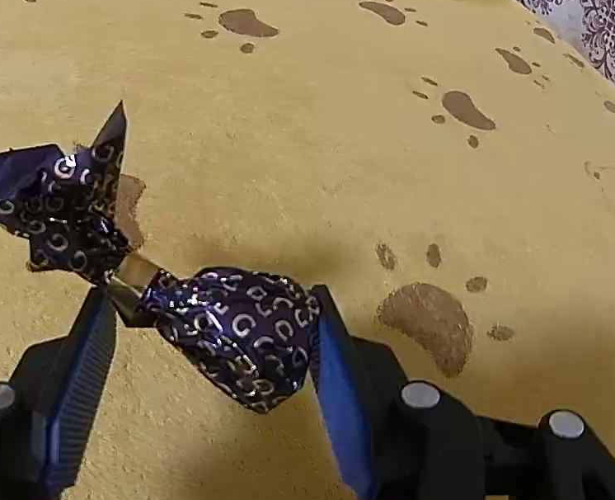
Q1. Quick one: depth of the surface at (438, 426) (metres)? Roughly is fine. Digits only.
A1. 0.08

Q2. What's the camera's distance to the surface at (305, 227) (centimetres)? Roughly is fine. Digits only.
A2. 22

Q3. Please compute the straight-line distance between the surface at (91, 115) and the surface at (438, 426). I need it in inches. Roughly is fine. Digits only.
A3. 8

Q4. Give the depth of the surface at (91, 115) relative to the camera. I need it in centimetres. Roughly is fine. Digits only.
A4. 22

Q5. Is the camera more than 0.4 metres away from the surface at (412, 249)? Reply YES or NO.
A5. NO

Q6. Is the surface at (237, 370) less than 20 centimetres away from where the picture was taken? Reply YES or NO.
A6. YES

